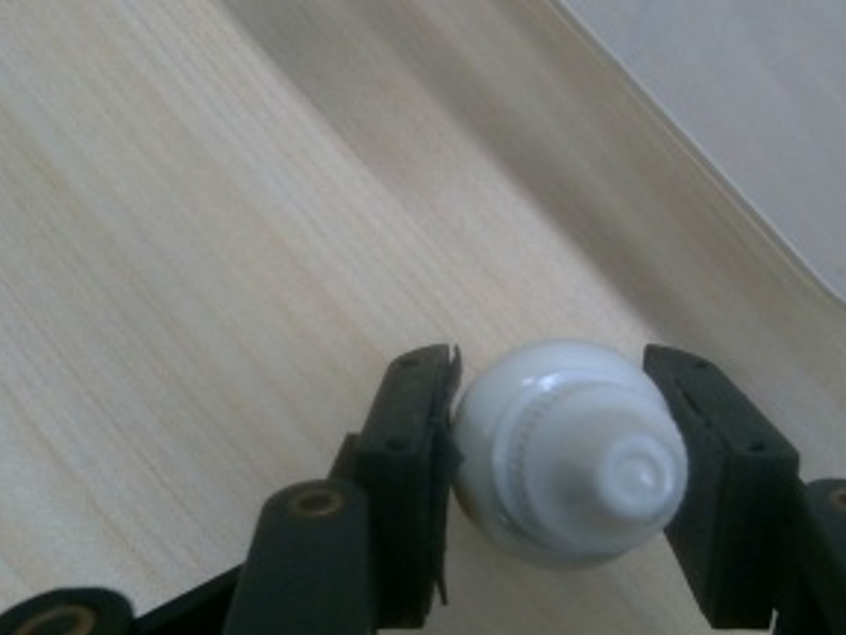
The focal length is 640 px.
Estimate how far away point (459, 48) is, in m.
0.14
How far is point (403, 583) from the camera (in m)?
0.07
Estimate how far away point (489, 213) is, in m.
0.14
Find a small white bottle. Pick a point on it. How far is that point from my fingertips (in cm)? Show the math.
Where the fingertips would meet: at (537, 389), depth: about 11.2 cm
Small white bottle: at (571, 477), depth: about 7.0 cm
Ahead = object depth - fingertip depth = 7.0 - 11.2 = -4.2 cm
Right of the fingertips: about 0.0 cm
Down from the fingertips: about 0.7 cm
Total distance = sqrt(ahead^2 + right^2 + down^2) = sqrt((-4.2)^2 + 0.0^2 + 0.7^2) = 4.3 cm
